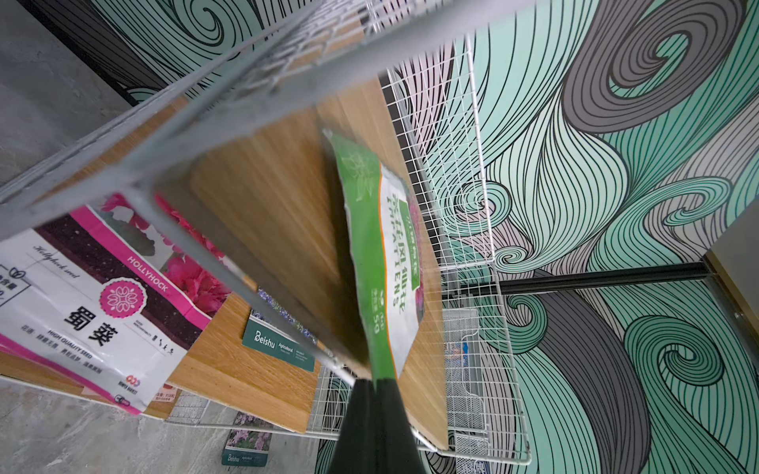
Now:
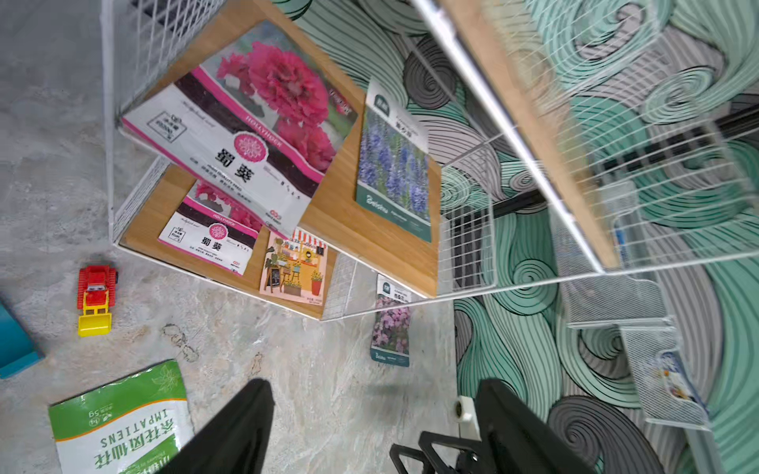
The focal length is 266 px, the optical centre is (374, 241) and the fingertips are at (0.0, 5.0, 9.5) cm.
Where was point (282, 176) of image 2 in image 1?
[156, 329]
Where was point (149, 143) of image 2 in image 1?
out of view
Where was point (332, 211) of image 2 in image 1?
[211, 357]
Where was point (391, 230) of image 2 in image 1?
[274, 365]
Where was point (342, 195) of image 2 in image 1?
[228, 335]
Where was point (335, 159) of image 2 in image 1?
[230, 296]
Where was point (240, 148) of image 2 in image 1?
[108, 301]
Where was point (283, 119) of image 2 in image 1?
[178, 255]
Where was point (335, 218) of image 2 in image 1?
[211, 366]
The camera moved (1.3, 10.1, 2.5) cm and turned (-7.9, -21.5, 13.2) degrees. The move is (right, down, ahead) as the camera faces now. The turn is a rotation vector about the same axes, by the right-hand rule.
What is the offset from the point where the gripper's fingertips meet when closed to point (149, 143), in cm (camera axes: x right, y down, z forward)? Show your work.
Same point in image 1: out of view, so can't triangulate
Depth ~ 15.9 cm
Right of the camera ~ -13.5 cm
Down from the camera ~ -5.5 cm
Offset = (right, down, depth) - fingertips = (-13.5, -5.5, 15.9) - (0.0, 5.0, 9.5) = (-13.5, -10.5, 6.4) cm
Would closing now pinch that exact spot? no
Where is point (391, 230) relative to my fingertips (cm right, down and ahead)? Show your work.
Same point in image 1: (274, 365)
Lens distortion: small, but non-square pixels can throw off triangulation
Depth ~ 28.3 cm
Right of the camera = (x - centre x) * depth / focal length = (391 - 374) * 28.3 / 266 = 1.8 cm
Down from the camera = (y - centre y) * depth / focal length = (230 - 241) * 28.3 / 266 = -1.2 cm
Offset = (right, down, depth) - fingertips = (1.8, -1.2, 28.3) - (0.0, 5.0, 9.5) = (1.8, -6.2, 18.8) cm
Would closing now pinch that exact spot? no
